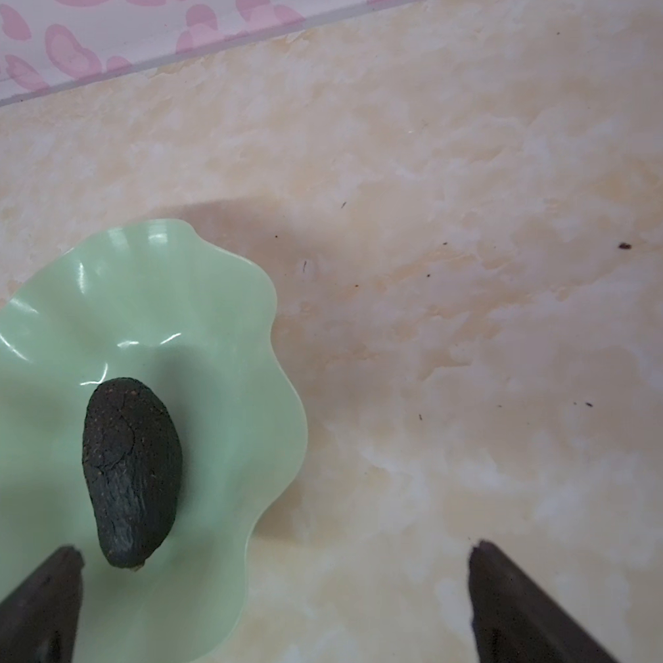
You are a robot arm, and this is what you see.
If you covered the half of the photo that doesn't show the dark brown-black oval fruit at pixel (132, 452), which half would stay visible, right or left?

left

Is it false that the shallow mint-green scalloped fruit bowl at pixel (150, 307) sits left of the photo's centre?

no

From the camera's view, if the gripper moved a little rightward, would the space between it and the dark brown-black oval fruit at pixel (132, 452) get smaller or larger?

larger

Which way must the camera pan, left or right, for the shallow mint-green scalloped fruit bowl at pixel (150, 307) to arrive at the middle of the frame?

left

